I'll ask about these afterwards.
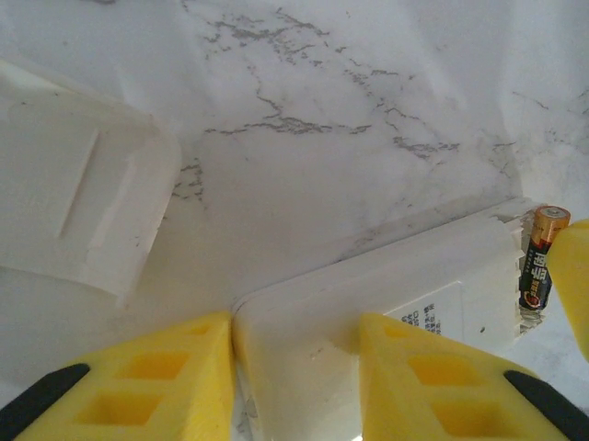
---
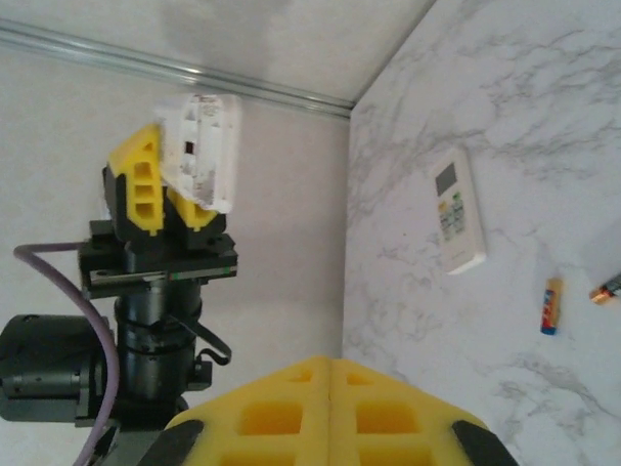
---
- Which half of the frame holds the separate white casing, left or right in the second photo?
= left
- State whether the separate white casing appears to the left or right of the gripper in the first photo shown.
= left
